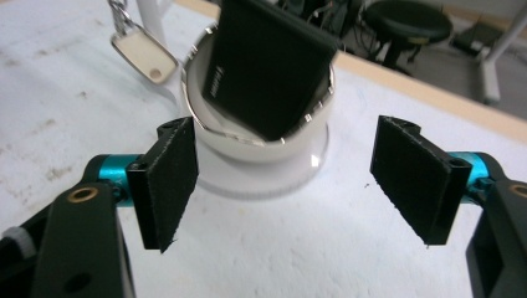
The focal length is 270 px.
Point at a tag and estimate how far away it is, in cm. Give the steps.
Pixel: (138, 46)
Endpoints: (131, 65), (156, 41)
Size in pixels = √((156 - 131)² + (65 - 41)²) = 35 px
True size ≈ 4.0 cm
Depth = focal length · true size / size in pixels = 270 · 4.0 / 35 = 30.9 cm
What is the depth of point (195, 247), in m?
0.219
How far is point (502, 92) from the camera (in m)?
1.382
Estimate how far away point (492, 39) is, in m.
1.623
